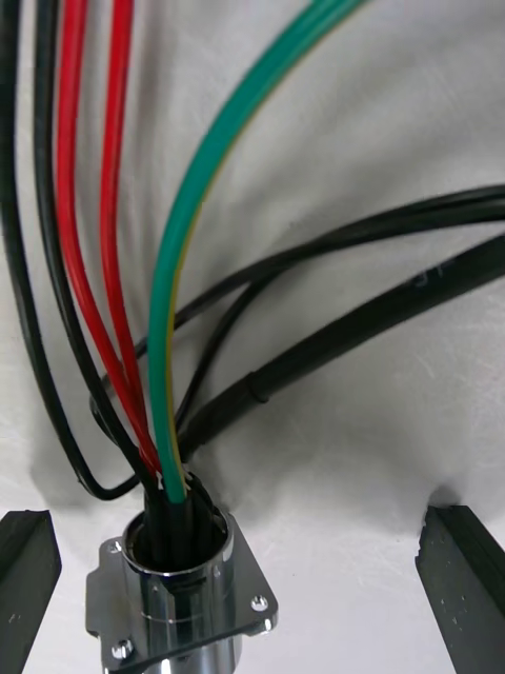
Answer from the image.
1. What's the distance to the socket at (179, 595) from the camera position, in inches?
about 3.0 in
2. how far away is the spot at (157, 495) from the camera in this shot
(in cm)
about 7.5 cm
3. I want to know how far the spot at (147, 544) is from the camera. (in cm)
about 8.4 cm
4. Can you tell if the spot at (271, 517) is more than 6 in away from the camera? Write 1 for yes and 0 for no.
0
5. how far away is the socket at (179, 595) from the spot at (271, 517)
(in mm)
about 28 mm
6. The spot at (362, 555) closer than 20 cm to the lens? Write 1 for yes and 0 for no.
1
